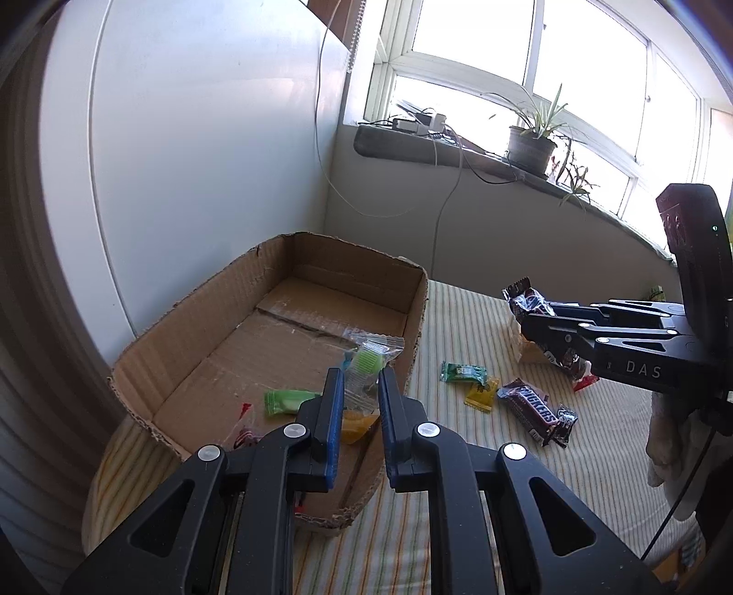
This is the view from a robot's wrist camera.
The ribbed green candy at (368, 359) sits 119 millimetres from the camera.
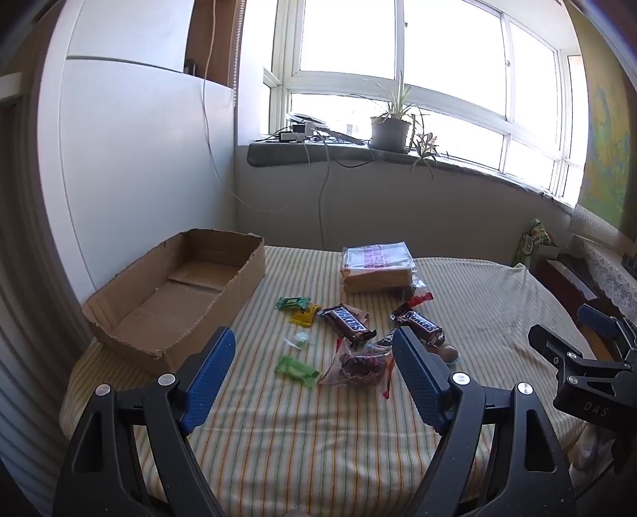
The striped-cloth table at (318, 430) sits 182 millimetres from the camera.
